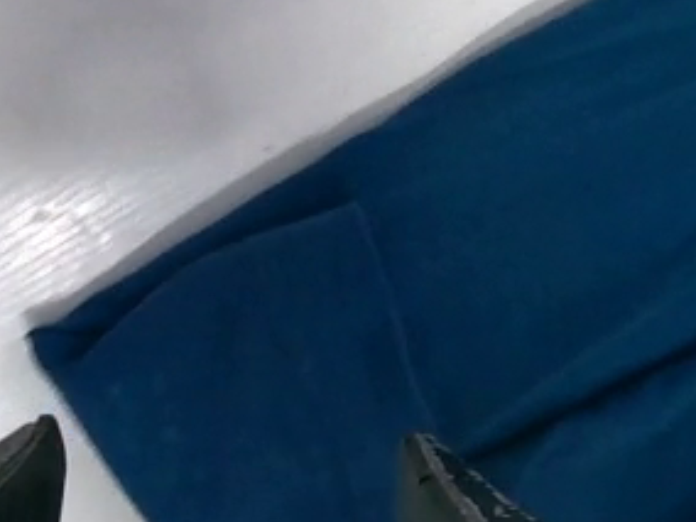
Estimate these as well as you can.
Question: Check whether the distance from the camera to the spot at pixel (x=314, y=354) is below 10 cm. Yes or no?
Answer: No

